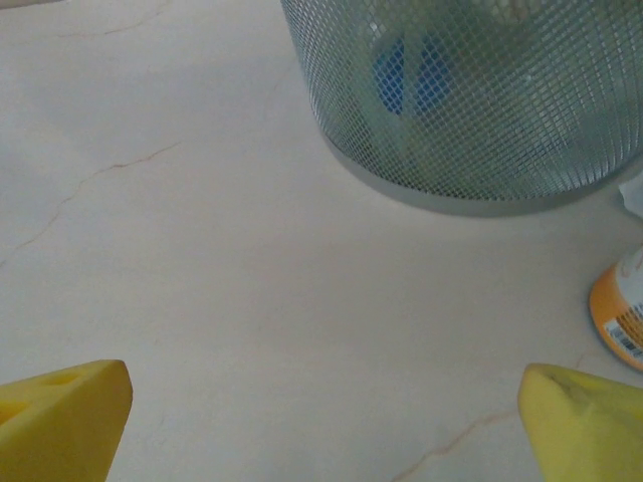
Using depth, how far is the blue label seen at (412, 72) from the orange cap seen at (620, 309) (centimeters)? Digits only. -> 12.5
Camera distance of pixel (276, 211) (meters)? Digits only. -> 0.235
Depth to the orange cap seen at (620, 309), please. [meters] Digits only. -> 0.156
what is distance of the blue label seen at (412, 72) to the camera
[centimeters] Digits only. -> 14.4
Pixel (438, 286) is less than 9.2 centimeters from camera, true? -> no
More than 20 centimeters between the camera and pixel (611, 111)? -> no
